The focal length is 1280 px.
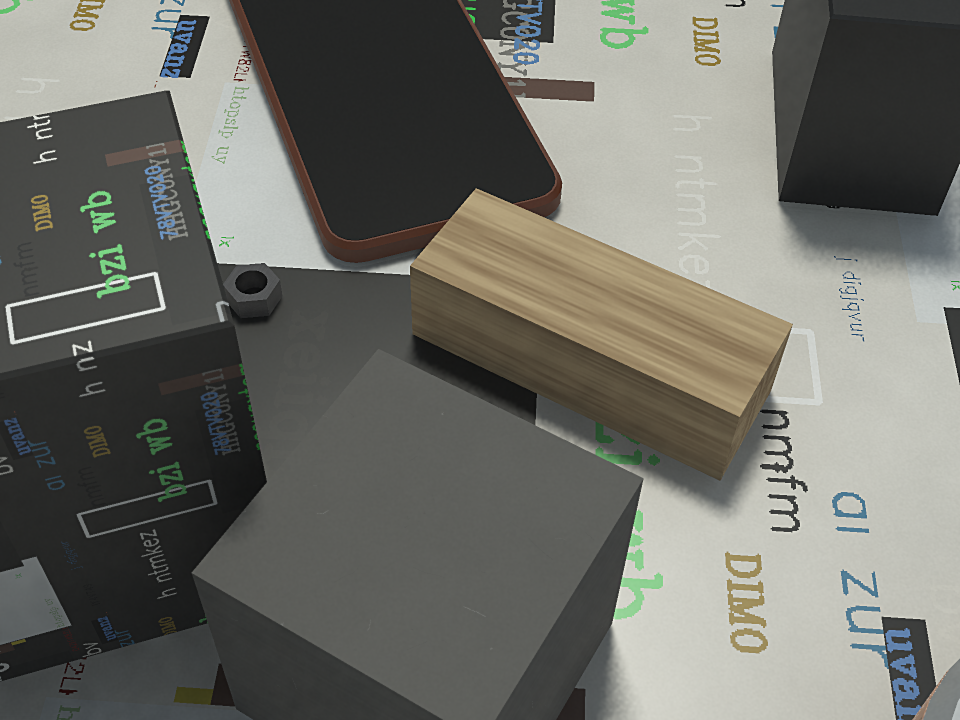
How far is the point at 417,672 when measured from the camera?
211mm

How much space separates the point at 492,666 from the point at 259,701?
0.065m

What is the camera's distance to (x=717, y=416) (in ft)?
0.945

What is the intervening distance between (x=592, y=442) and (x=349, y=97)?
0.134m

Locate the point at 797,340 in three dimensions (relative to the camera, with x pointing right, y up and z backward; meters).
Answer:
(0.083, 0.005, -0.332)

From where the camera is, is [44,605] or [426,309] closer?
[44,605]

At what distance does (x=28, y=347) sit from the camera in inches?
8.01

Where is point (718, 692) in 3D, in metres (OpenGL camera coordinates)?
(0.051, -0.071, -0.272)

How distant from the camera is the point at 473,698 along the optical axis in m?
0.208

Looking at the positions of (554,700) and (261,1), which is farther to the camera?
(261,1)

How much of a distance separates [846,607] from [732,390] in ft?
0.178

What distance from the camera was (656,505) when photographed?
300 millimetres

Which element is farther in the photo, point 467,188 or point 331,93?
point 331,93

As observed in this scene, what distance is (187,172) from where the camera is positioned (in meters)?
0.229

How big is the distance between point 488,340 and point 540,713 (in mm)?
101

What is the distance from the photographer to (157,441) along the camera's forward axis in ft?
0.737

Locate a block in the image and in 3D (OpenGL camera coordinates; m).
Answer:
(597, 330), at (0.028, 0.007, -0.299)

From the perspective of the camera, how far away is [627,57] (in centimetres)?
40.2
